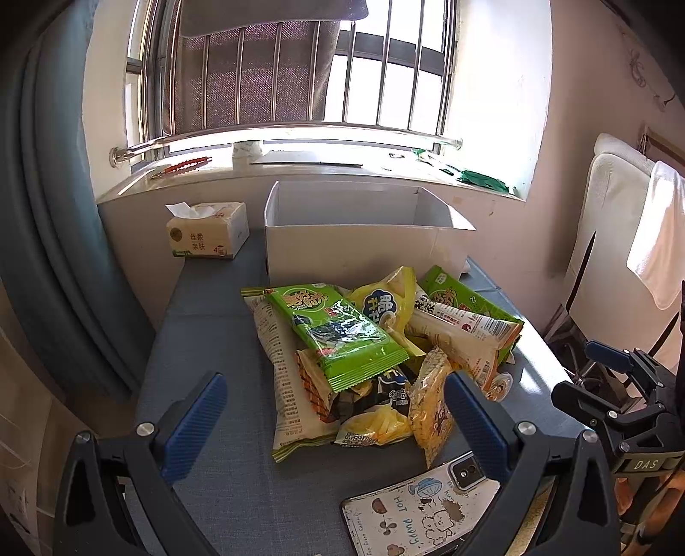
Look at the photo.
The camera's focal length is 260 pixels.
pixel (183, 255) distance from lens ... 42.9 cm
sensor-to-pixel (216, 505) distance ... 15.2 cm
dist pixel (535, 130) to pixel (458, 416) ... 86.1 cm
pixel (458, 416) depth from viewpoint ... 9.2 cm
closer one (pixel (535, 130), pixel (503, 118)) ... Pixel (535, 130)
